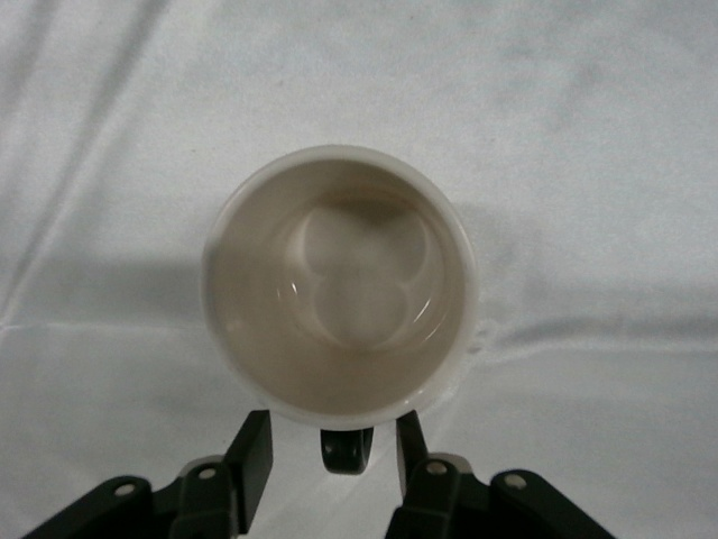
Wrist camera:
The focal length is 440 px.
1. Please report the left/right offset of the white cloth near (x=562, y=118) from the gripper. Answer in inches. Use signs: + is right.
4.3
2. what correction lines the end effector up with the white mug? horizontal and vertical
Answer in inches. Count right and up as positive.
(0.0, 1.9)
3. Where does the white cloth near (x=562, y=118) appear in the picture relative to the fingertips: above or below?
above
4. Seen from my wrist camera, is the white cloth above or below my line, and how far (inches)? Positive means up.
5.1
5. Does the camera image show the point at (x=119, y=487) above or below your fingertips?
below
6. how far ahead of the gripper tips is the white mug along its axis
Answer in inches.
2.6
